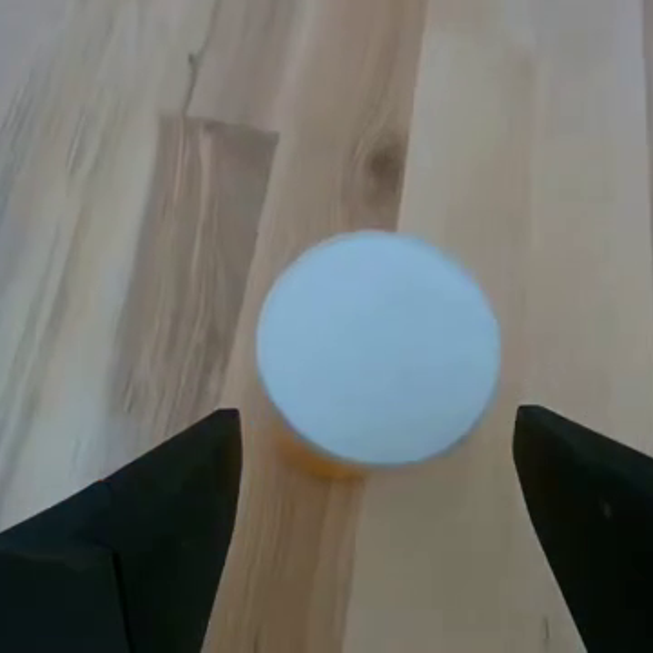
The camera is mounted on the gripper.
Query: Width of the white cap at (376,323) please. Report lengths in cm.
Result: About 4.8 cm across.
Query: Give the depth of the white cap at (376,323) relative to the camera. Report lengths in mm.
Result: Estimated at 116 mm.
